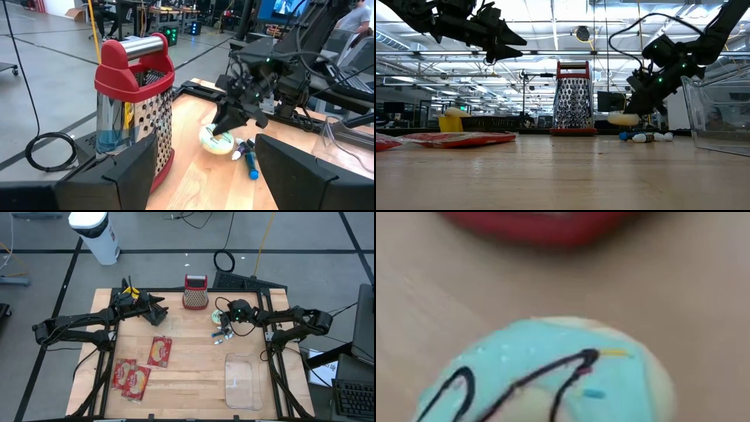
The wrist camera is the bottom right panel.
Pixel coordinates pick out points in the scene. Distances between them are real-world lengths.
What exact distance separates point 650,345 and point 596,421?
0.248 ft

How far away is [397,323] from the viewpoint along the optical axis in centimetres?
22.3

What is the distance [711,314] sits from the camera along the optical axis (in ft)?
0.549

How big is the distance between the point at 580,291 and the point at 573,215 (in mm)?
31

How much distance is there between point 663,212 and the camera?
20.4cm

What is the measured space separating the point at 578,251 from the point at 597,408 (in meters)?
0.119

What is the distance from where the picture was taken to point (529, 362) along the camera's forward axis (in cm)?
11.3

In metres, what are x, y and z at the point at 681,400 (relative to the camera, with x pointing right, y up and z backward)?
(0.040, -0.028, -0.152)

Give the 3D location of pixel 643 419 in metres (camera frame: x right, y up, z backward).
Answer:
(0.017, -0.022, -0.095)

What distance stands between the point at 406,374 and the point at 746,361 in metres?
0.140

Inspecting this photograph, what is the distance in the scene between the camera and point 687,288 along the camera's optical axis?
17.8 cm

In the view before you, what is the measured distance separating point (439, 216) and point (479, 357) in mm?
162

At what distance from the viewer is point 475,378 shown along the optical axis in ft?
0.384

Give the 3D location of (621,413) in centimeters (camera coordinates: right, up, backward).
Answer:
(1.3, -2.1, -9.7)

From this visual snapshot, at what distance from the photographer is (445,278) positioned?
9.04 inches

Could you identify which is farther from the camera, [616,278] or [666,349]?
[616,278]

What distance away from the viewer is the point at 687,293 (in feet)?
0.577

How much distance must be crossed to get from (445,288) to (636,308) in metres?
0.097

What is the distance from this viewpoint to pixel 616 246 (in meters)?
0.202
